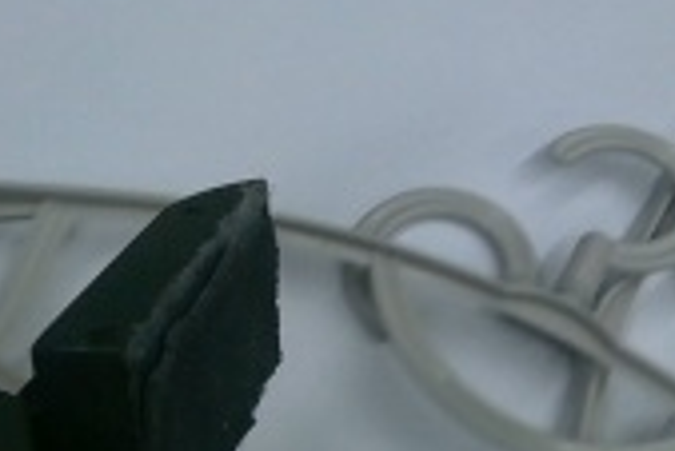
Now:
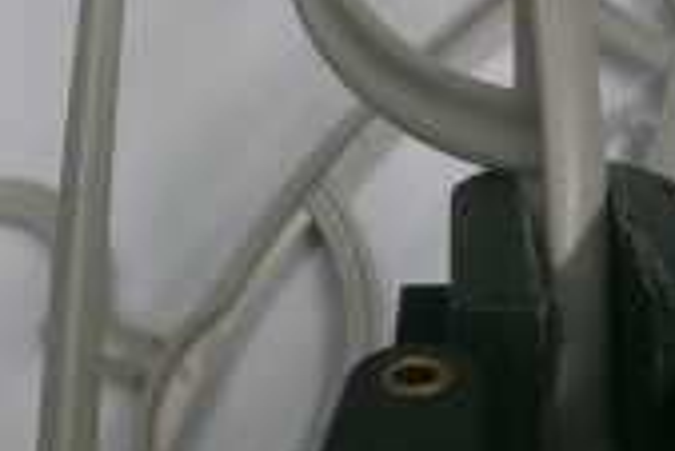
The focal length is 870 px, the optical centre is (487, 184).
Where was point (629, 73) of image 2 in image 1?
out of view
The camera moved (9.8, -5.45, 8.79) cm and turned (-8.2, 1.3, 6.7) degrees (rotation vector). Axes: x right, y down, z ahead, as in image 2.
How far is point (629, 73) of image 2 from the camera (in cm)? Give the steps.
Match in image 1: out of view, so can't triangulate
Depth by eye ~ 27.8 cm
